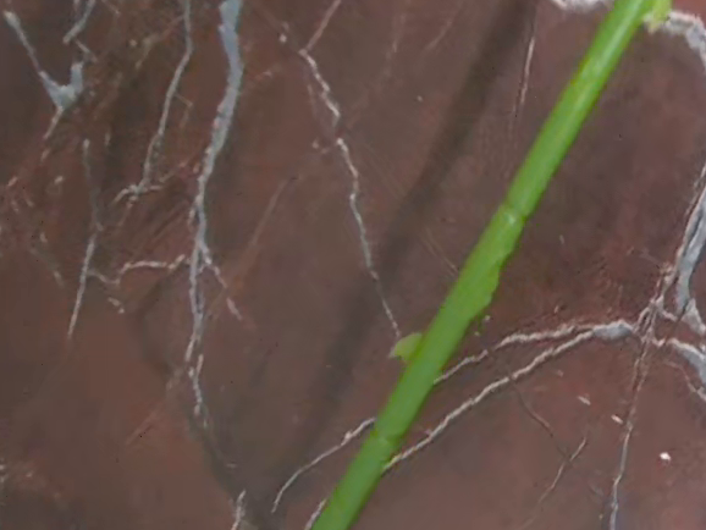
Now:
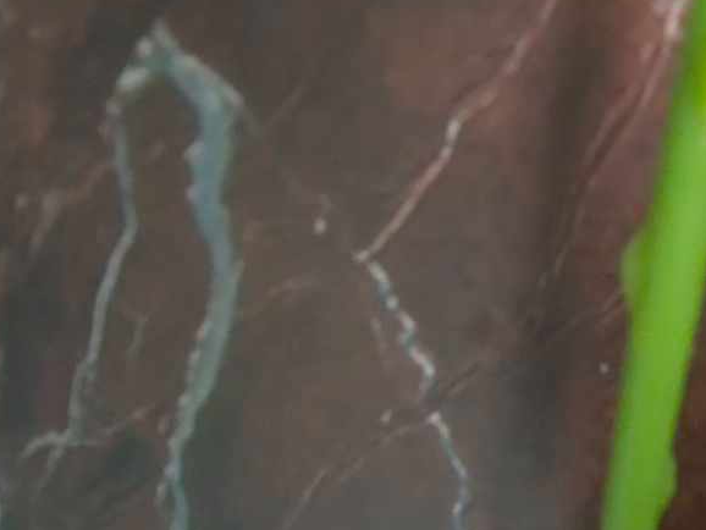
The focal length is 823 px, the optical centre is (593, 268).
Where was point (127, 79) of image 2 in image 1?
out of view
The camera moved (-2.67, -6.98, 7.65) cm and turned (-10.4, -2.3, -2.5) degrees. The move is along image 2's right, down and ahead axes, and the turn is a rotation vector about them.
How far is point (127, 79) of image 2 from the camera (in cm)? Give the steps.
In image 1: out of view, so can't triangulate
Depth by eye ≈ 7.5 cm
